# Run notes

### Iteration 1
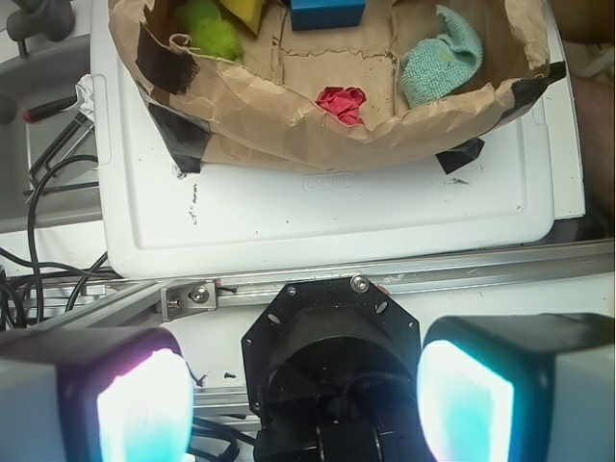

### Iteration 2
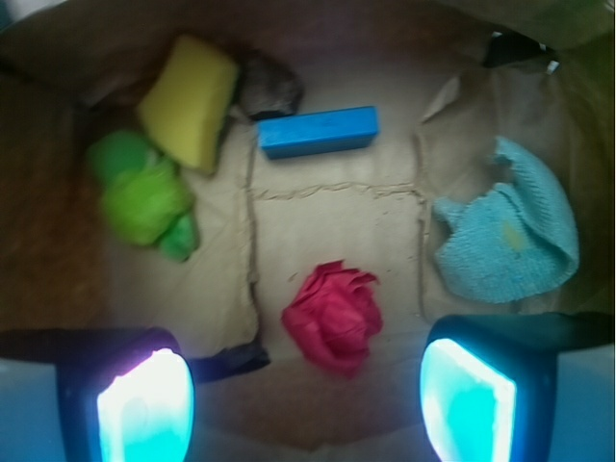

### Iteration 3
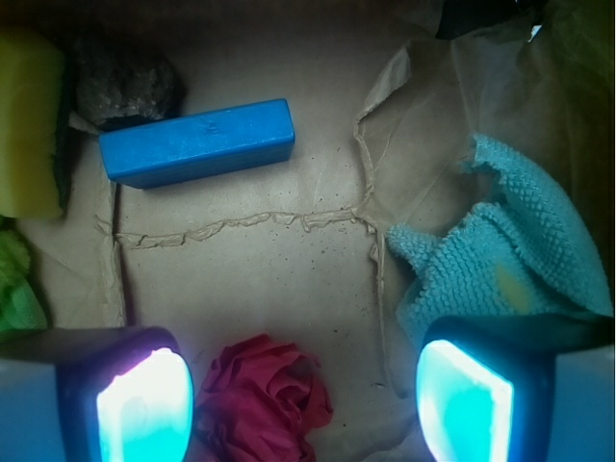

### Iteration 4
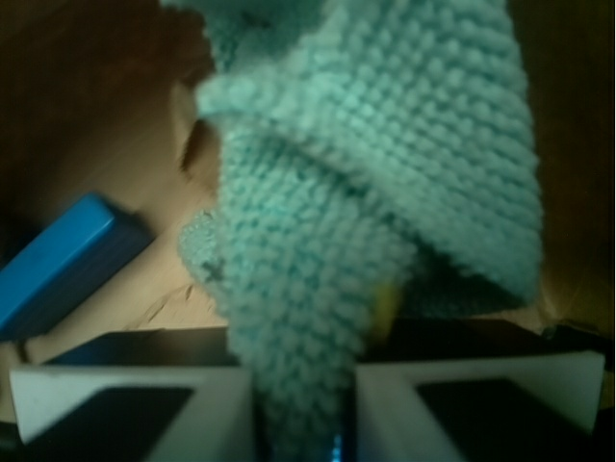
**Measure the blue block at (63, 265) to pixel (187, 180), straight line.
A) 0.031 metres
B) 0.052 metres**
B

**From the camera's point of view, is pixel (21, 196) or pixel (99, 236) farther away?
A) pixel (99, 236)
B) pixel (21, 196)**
B

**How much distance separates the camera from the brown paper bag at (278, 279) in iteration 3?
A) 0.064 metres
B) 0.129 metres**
B

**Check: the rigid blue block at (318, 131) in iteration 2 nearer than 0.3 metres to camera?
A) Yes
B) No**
A

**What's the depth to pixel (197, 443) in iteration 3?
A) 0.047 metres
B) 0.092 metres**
B

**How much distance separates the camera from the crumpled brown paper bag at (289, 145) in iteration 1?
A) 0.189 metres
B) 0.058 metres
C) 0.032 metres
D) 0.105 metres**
A

